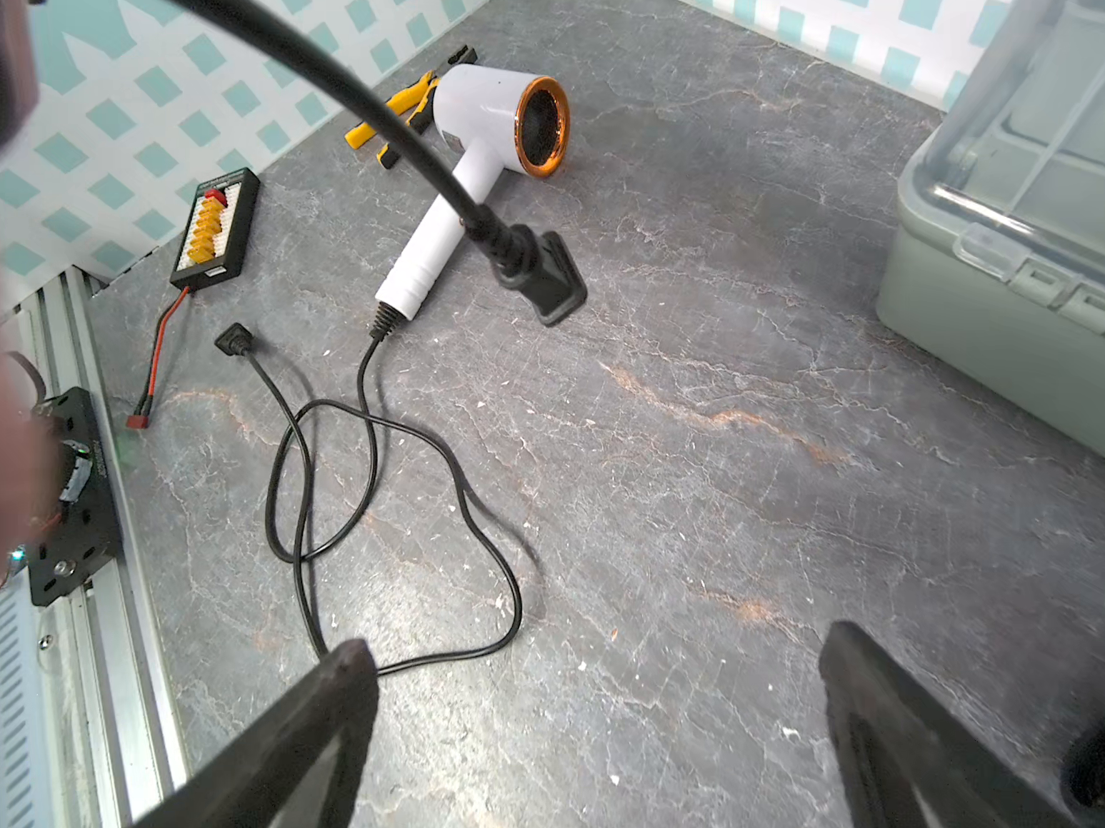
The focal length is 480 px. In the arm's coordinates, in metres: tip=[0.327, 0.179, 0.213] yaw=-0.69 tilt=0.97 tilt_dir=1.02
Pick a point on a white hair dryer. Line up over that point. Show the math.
White hair dryer: pixel (487, 107)
Going straight down, the gripper lands at: (660, 679)
Gap right in the picture ≈ -0.118 m
Gap up in the picture ≈ 0.403 m
Picture right, in the arm's axes = (cos(yaw), sin(yaw)) = (cos(-0.69), sin(-0.69)) = (0.771, -0.637)
Picture up, in the arm's axes = (-sin(yaw), cos(yaw)) = (0.637, 0.771)
Move = gap right × picture right + gap up × picture up = -0.118 × (0.771, -0.637) + 0.403 × (0.637, 0.771) = (0.166, 0.386) m
New position = tip + move = (0.327, 0.179) + (0.166, 0.386) = (0.493, 0.565) m
Distance to move = √(0.166² + 0.386²) = 0.420 m
Lined up already (within 0.02 m)? 0.420 ≥ 0.02, so no
